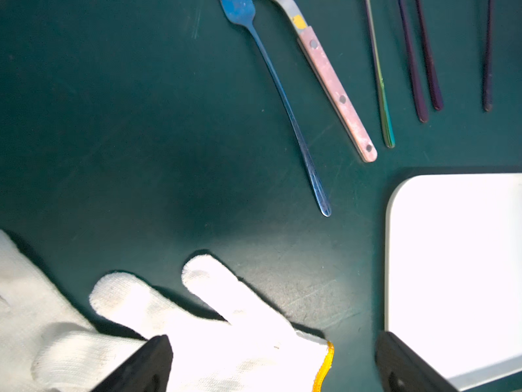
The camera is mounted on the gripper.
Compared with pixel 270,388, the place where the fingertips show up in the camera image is higher.
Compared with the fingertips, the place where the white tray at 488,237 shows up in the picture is higher.
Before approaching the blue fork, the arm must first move 2.9 centimetres left and 13.7 centimetres up.
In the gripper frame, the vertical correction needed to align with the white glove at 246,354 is 9.6 centimetres down.
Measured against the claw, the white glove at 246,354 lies left.
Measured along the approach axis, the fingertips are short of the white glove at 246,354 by 5.0 centimetres.
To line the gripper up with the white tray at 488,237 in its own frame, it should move 24.7 centimetres right and 5.4 centimetres down.
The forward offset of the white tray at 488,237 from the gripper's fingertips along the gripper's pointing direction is 14.9 centimetres.
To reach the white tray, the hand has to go right.
